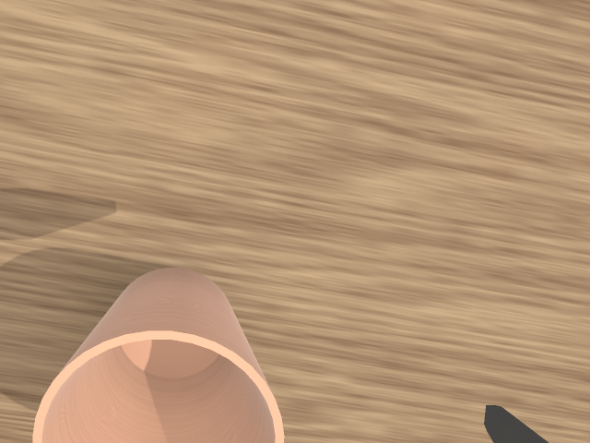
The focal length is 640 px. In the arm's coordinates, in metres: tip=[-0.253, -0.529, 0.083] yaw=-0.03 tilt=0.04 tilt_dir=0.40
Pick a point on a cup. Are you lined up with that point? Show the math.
Cup: at (162, 373)
Where the gripper would land: (208, 203)
Error right in the picture ≈ -0.023 m
Error up in the picture ≈ -0.084 m
Picture right, in the arm's axes = (cos(yaw), sin(yaw)) = (cos(-0.03), sin(-0.03)) = (1.000, -0.030)
Picture up, in the arm's axes = (-sin(yaw), cos(yaw)) = (0.030, 1.000)
Move = error right × picture right + error up × picture up = -0.023 × (1.000, -0.030) + (-0.084) × (0.030, 1.000) = (-0.026, -0.083) m
Goal = tip + move = (-0.253, -0.529) + (-0.026, -0.083) = (-0.279, -0.612) m
Distance to move = √((-0.026)² + (-0.083)²) = 0.087 m
Lined up (within 0.02 m)? 0.087 ≥ 0.02, so no
